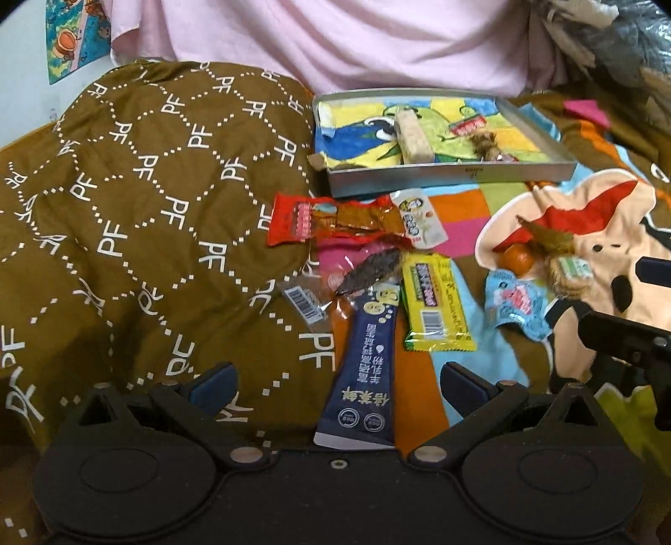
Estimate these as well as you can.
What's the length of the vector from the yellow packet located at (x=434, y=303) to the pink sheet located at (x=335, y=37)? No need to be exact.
The distance is about 49 cm.
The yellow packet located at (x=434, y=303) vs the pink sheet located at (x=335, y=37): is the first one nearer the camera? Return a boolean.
true
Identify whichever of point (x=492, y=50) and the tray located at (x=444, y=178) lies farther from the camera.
Point (x=492, y=50) is farther.
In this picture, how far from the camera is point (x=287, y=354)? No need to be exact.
Around 21 cm.
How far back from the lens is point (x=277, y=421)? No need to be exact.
About 16 cm from the camera.
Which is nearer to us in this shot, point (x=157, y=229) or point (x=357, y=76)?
The nearer one is point (x=157, y=229).
